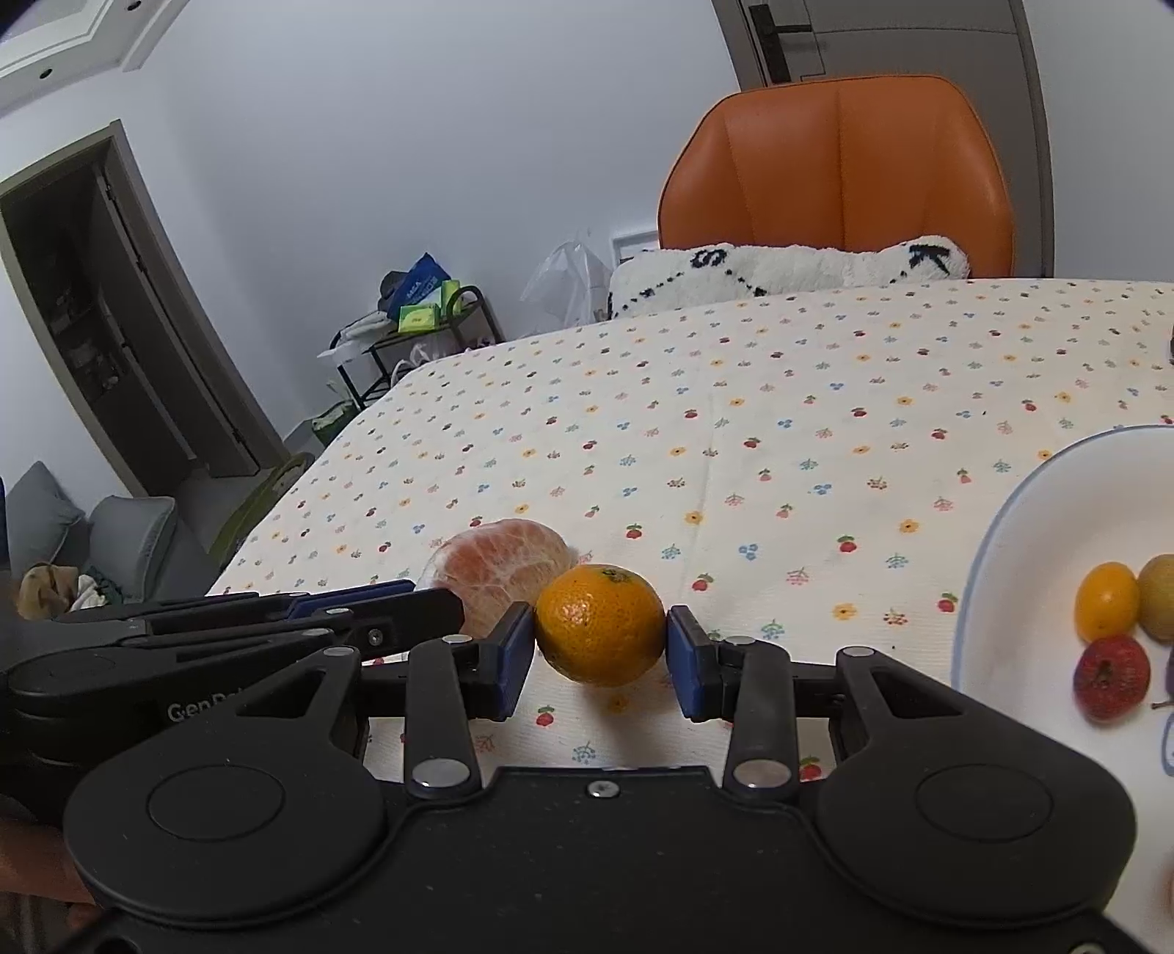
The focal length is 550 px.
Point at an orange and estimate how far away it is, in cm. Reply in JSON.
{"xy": [601, 617], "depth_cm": 12.9}
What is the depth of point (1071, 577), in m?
0.12
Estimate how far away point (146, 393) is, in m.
2.55
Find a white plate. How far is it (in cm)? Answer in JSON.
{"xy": [1054, 544], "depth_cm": 12.3}
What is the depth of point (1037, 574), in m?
0.12
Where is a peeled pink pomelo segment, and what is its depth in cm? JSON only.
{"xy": [495, 564], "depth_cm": 19.0}
